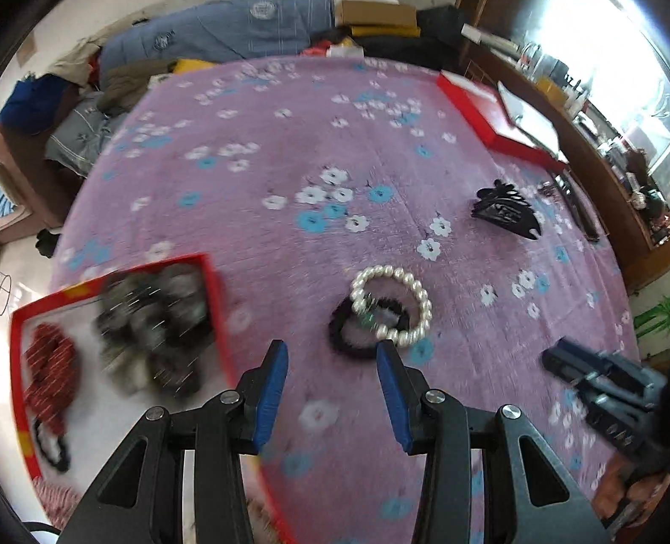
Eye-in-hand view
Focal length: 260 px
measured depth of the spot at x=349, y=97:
33.5 cm
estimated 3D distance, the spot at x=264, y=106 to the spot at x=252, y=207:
19.1 cm
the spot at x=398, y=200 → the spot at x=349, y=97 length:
21.7 cm
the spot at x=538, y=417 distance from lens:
16.8 cm
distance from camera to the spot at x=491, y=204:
23.9 cm
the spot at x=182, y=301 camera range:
14.3 cm
